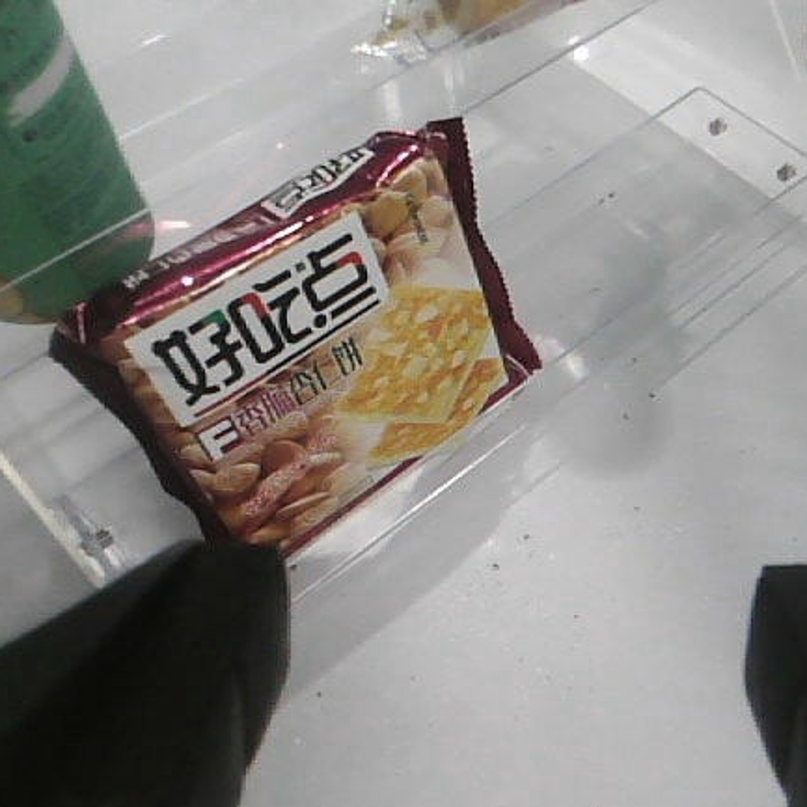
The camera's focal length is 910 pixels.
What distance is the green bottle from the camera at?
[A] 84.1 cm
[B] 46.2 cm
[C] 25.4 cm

[C] 25.4 cm

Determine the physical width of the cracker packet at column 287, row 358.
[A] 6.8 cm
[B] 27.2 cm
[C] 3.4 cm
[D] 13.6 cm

[D] 13.6 cm

